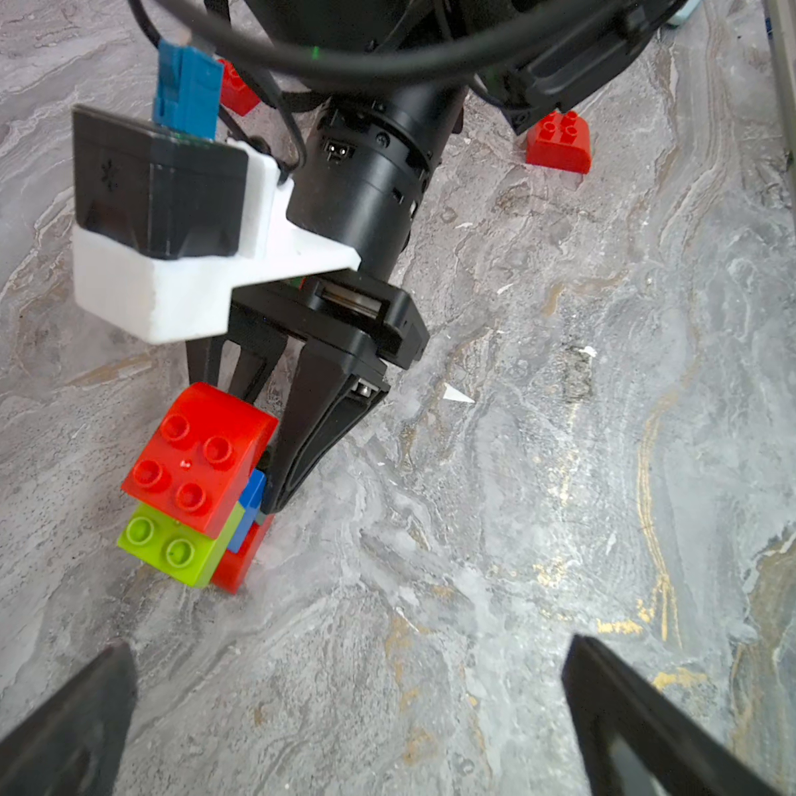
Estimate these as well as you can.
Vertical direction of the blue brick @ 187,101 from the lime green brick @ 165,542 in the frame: up
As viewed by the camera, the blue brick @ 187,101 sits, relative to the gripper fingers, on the left.
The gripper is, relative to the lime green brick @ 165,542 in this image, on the right.
